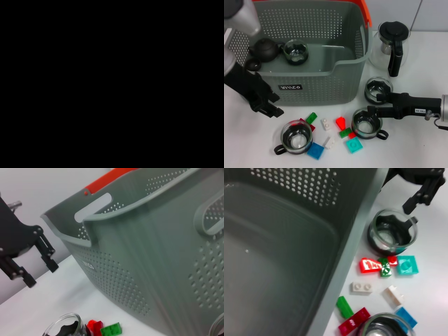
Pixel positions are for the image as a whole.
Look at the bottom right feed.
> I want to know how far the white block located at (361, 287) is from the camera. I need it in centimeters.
32.9 cm.
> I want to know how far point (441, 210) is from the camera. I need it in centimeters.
44.2 cm.
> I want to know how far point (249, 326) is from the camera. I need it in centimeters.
28.7 cm.
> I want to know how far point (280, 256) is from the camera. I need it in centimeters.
33.4 cm.
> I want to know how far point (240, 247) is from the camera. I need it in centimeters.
32.9 cm.
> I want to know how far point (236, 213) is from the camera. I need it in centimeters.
35.1 cm.
